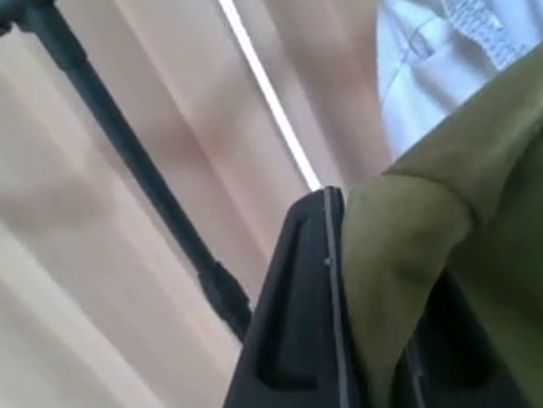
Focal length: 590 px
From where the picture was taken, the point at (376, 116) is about 71.4 cm away.
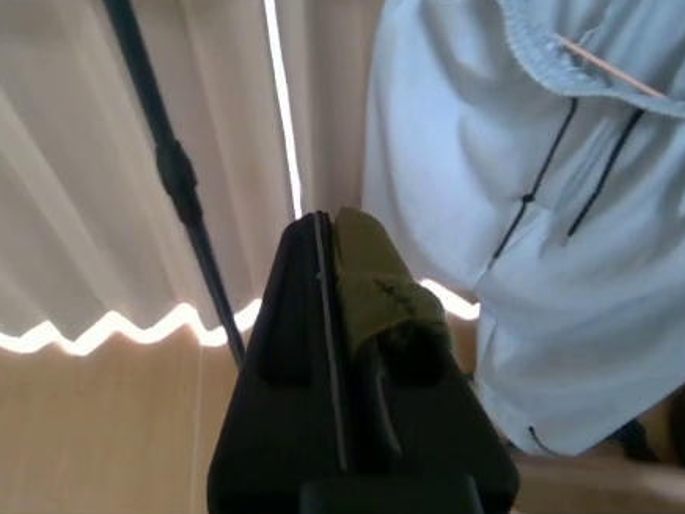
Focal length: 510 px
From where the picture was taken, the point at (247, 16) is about 60.6 cm away.
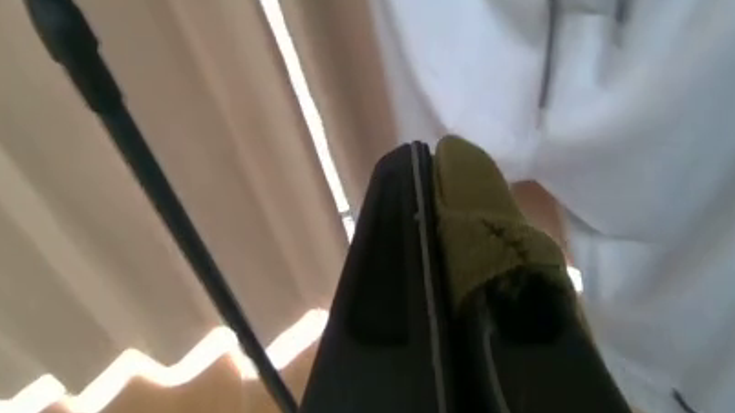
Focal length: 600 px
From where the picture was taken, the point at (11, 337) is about 101.3 cm away.
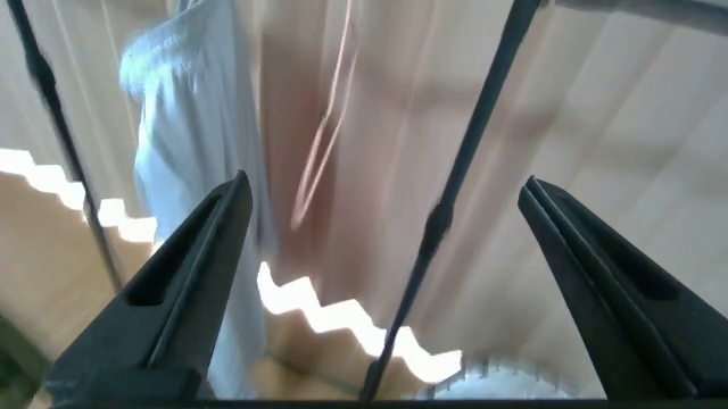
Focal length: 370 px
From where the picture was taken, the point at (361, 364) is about 107.1 cm away.
